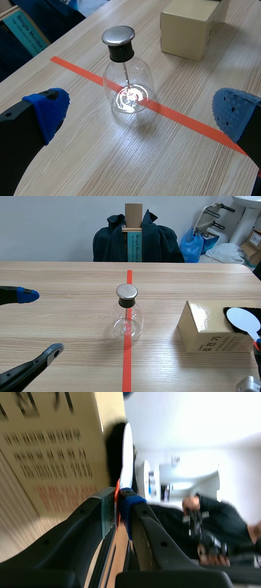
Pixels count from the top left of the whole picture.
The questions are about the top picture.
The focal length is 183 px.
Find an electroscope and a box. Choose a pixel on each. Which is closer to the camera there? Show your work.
Electroscope: pixel (127, 85), depth ≈ 31.3 cm
Box: pixel (185, 25), depth ≈ 36.6 cm
Comparison: 31.3 < 36.6
Closer: electroscope
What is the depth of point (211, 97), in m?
0.346
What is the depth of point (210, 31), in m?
0.392
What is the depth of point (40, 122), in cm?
8.7
